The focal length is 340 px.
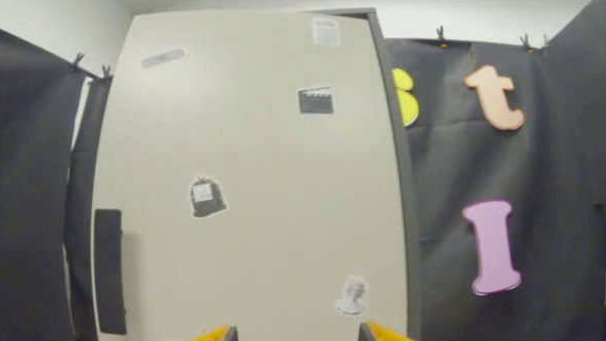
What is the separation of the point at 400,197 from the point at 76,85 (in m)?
1.22

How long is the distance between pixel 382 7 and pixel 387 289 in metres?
1.33

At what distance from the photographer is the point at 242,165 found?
380 millimetres

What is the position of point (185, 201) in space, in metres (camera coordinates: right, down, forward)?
(-0.134, 0.039, 0.356)

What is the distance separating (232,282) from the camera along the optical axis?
0.34 metres

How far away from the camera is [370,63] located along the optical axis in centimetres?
45.9

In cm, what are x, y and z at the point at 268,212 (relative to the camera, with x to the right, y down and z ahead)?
(-3.9, 5.4, 36.8)

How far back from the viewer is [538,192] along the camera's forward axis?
0.85 meters

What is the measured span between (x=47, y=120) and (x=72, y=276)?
628 mm

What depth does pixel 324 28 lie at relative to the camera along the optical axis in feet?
1.56

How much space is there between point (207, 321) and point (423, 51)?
119.8cm

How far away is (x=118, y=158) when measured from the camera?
0.36 meters

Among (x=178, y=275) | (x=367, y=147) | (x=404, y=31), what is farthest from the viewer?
(x=404, y=31)

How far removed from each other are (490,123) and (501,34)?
51.9 cm

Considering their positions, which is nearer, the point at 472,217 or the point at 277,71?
the point at 277,71

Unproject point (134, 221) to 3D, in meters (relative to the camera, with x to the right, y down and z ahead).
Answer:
(-0.194, 0.063, 0.338)

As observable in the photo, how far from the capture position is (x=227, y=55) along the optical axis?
427mm

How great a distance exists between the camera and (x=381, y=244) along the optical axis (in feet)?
1.22

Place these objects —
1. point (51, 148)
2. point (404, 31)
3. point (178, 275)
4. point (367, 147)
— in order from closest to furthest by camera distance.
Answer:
point (178, 275) → point (367, 147) → point (51, 148) → point (404, 31)

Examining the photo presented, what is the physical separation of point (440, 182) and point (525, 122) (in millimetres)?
413

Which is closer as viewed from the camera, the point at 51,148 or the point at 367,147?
the point at 367,147

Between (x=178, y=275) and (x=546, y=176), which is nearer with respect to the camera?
(x=178, y=275)

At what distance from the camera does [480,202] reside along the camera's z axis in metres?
0.90
